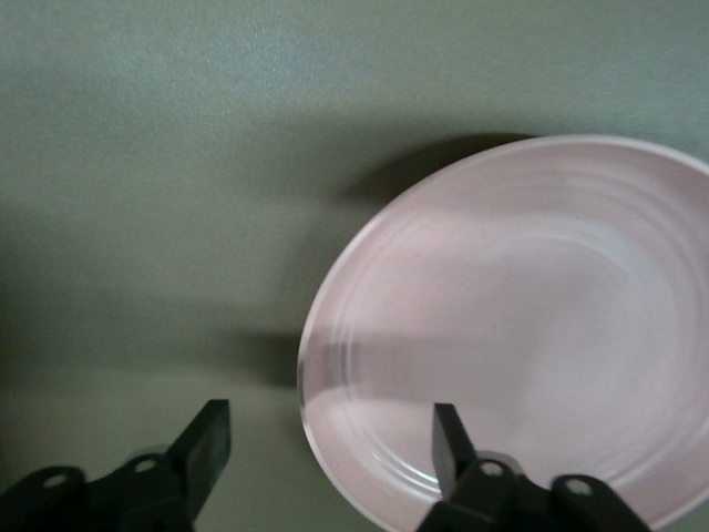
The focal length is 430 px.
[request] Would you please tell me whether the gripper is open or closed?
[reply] The gripper is open, with a clear gap between its two fingers.
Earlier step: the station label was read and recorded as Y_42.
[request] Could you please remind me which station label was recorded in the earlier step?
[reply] Y_42
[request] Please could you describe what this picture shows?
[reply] A round, pale pink object with a raised rim lies on a plain, greenish surface, with dark jaws reaching in from the bottom edge and soft shadows falling across the scene.
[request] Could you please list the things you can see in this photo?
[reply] I can see a pale pink plate, two black gripper fingers and a plain grey-green surface.
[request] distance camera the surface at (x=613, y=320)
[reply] 18.9 cm
